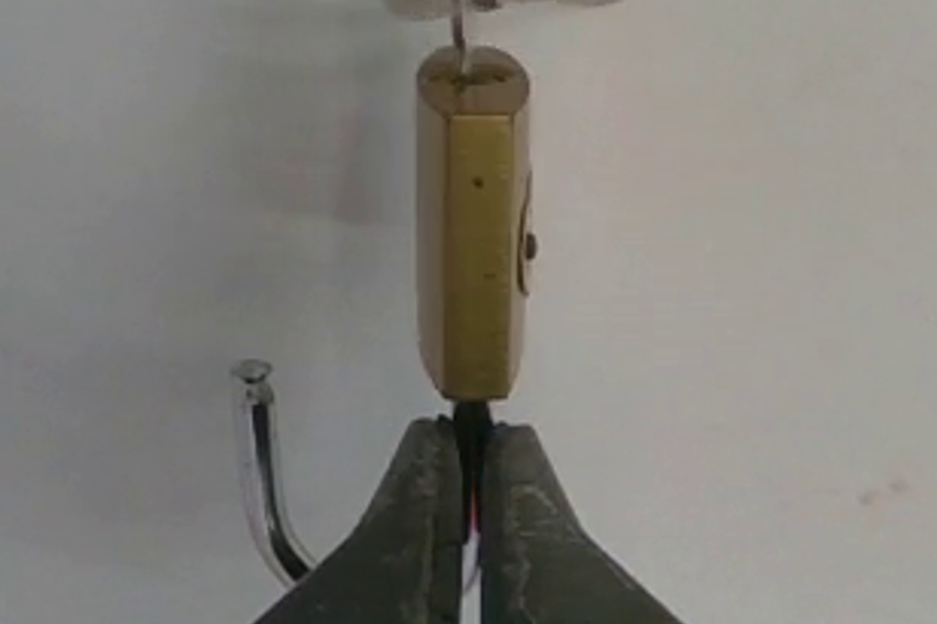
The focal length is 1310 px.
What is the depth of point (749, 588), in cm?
19.5
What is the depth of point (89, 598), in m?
0.23
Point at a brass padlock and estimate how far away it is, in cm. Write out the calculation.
Pixel: (479, 245)
Edge pixels: (476, 50), (476, 400)
Apparent size = 400 − 50 = 350 px
Real size ≈ 3.9 cm
Distance from the camera = focal length × real size / apparent size = 1310 × 3.9 / 350 = 14.6 cm
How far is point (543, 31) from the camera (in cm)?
18.0
